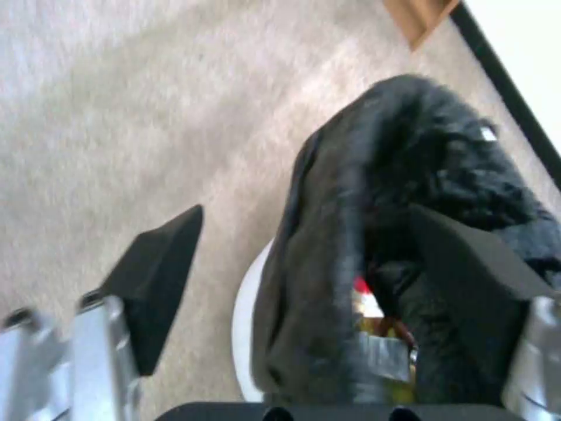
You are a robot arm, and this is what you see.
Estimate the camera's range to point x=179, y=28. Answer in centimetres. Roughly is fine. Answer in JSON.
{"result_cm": 48}
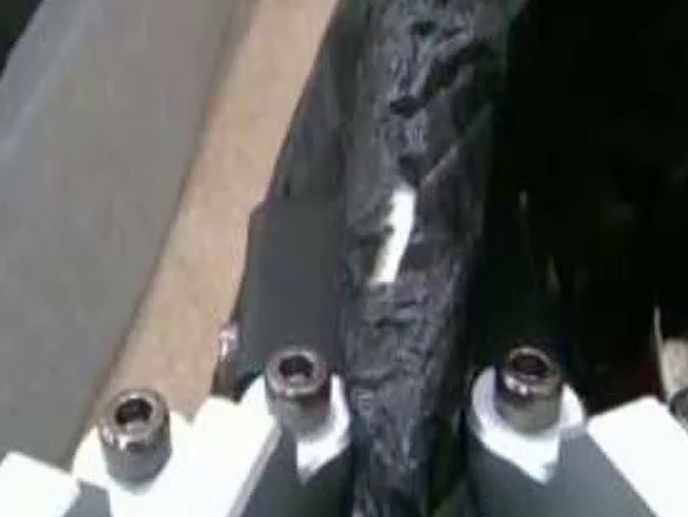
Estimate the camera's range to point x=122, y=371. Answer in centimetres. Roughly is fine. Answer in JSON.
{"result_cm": 65}
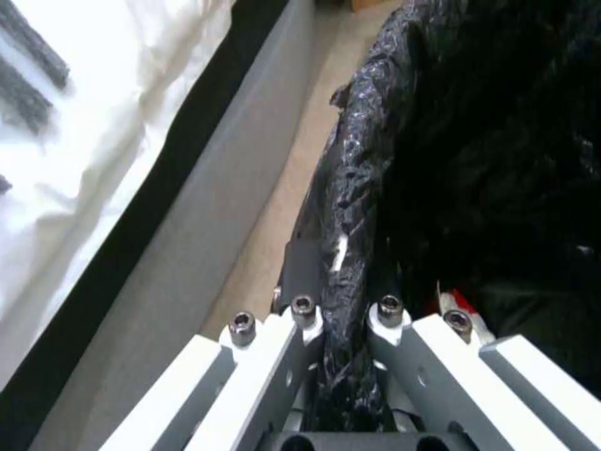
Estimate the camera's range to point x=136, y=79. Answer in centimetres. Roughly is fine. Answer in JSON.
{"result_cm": 35}
